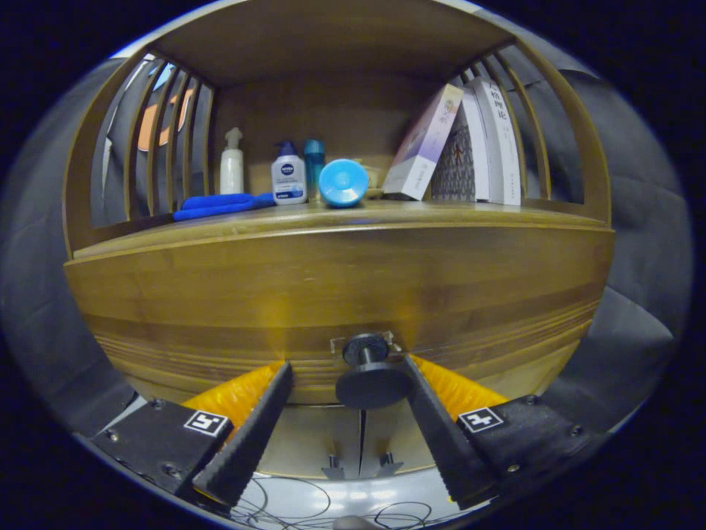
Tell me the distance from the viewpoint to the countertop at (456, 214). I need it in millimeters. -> 114 millimeters
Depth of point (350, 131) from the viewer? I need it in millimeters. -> 397 millimeters
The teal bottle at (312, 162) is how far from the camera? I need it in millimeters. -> 389 millimeters
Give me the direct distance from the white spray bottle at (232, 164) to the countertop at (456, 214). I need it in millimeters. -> 407 millimeters
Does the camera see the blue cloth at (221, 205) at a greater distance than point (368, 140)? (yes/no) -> No
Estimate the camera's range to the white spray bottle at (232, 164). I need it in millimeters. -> 354 millimeters
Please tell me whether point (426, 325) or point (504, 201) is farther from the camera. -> Point (504, 201)
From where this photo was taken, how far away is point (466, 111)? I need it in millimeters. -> 255 millimeters
